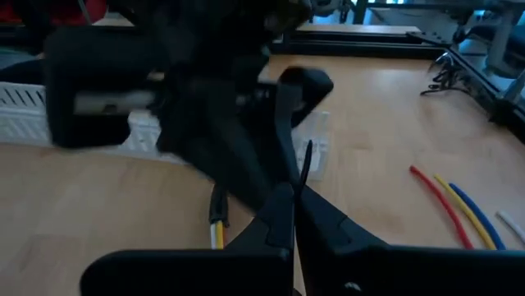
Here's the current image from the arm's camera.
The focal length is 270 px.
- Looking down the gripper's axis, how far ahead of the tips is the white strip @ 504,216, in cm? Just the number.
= 9.8
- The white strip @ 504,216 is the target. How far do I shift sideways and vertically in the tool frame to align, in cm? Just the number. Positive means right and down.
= (+19.5, +7.9)
